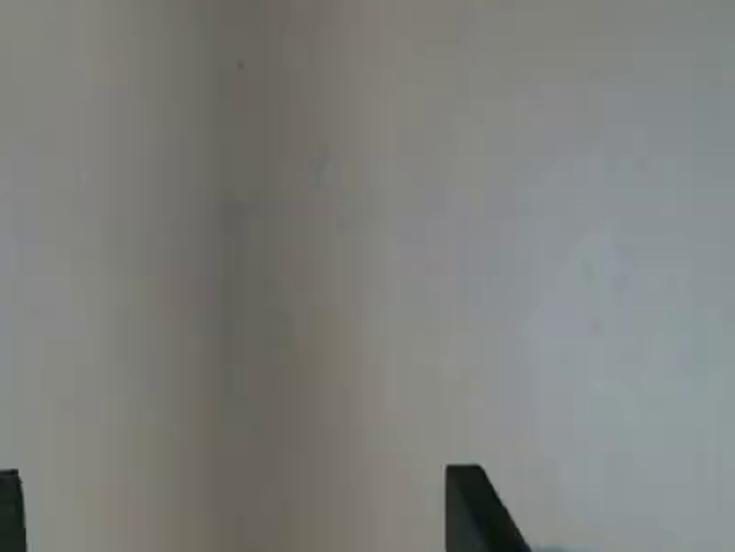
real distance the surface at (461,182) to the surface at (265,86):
6.8in
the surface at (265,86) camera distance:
21.3in
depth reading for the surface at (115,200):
21.5in
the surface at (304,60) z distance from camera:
21.3in
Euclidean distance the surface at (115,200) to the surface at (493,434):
14.2in
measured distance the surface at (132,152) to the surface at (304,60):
6.0in
